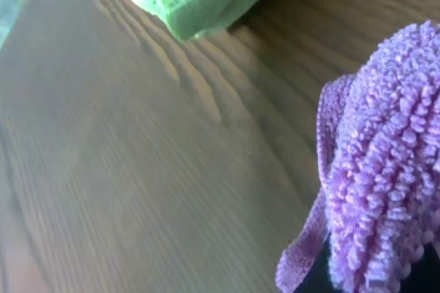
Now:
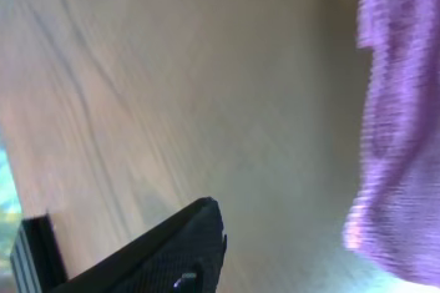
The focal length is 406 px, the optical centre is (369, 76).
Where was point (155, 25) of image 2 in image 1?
[94, 188]
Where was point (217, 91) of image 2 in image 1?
[144, 256]
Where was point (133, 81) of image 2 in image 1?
[62, 250]
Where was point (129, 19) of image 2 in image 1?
[69, 183]
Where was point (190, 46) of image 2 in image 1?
[124, 209]
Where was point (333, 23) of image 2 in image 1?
[254, 181]
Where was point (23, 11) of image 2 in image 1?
out of view
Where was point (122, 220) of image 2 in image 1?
out of view
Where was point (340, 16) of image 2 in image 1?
[261, 175]
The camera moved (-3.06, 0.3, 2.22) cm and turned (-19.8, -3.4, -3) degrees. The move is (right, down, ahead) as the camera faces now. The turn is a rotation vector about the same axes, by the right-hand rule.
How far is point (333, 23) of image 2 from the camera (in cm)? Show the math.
Match in image 1: (254, 181)
Lens distortion: small
Corrected for the turn = (254, 181) rotated by (19.8, 3.4, 3) degrees = (281, 33)
Shift in x = 281 - 333 = -52 px
Pixels from centre = 281 - 369 = -88 px
Depth = (focal length * move right - pixels from centre * move ahead) / shift = (406 * (-3.06) - (-88) * 2.22) / (-52) = (-1242.36 - (-195.36)) / (-52) = -1047 / (-52) = 20.1 cm
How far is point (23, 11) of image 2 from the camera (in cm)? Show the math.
Match in image 1: out of view, so can't triangulate
Depth: about 49.6 cm
